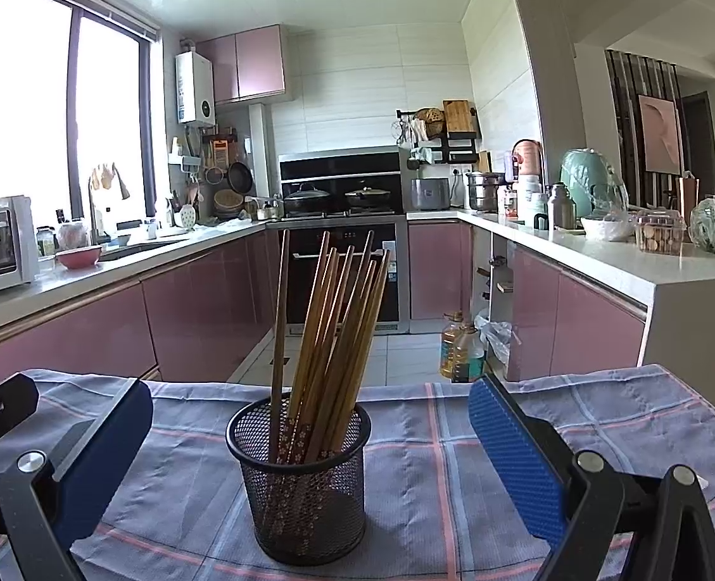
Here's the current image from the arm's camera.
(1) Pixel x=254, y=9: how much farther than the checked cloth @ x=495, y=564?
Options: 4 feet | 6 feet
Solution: 6 feet
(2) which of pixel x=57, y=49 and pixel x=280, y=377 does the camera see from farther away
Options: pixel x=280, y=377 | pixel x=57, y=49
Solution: pixel x=57, y=49
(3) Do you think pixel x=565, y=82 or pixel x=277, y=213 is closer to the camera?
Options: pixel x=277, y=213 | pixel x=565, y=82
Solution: pixel x=565, y=82
